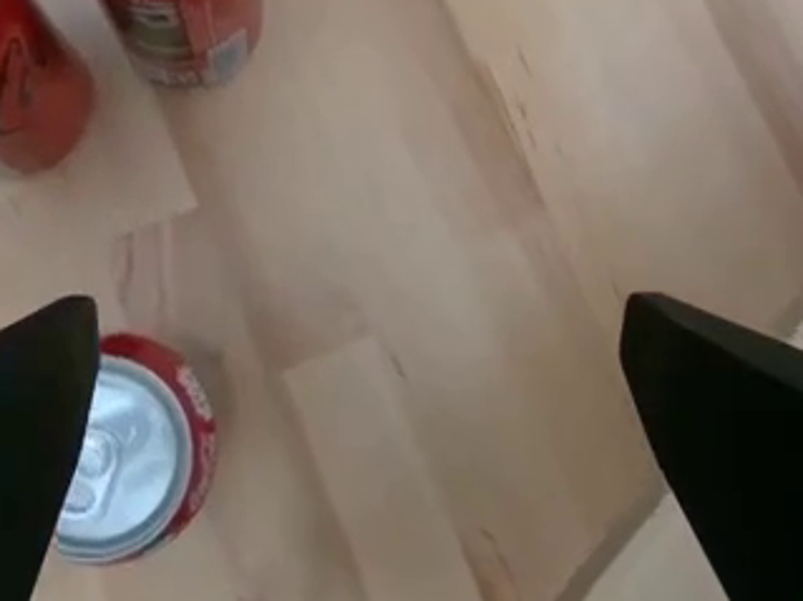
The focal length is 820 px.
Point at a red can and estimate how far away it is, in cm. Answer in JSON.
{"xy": [144, 468], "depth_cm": 21.9}
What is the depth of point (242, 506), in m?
0.33
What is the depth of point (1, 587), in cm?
7.9
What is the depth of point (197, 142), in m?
0.36
